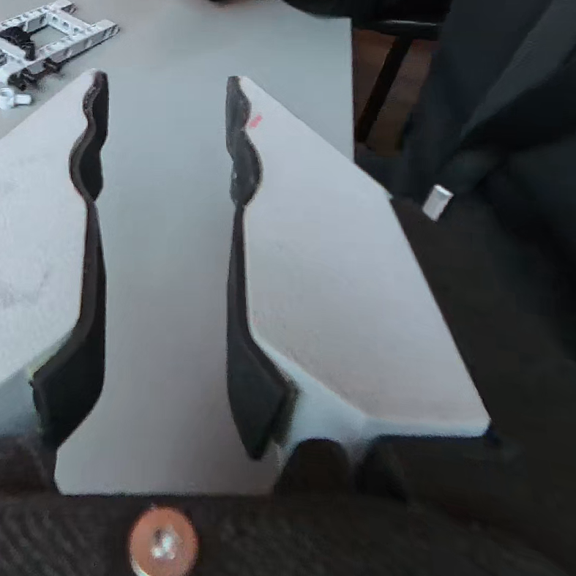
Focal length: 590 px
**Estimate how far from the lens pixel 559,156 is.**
9.6 inches

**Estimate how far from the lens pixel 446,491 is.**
2.7 inches

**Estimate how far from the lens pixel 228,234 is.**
9.8 inches

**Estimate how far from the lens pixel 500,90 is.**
10.0 inches

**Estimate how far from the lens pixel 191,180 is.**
10.2 inches

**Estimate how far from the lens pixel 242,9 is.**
13.8 inches

